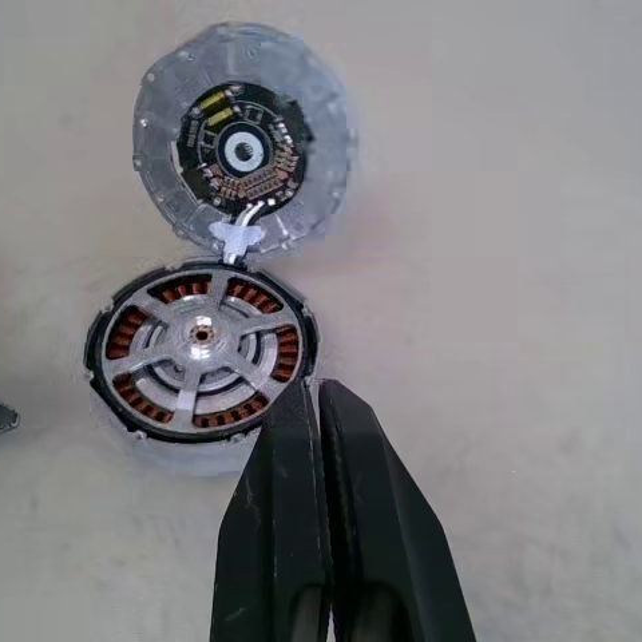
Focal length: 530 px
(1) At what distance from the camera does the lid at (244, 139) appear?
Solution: Around 8.0 inches.
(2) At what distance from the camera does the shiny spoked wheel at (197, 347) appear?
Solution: Around 8.2 inches.
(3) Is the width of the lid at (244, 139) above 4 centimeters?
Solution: Yep.
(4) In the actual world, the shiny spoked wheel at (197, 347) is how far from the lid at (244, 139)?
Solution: Around 3.2 inches.
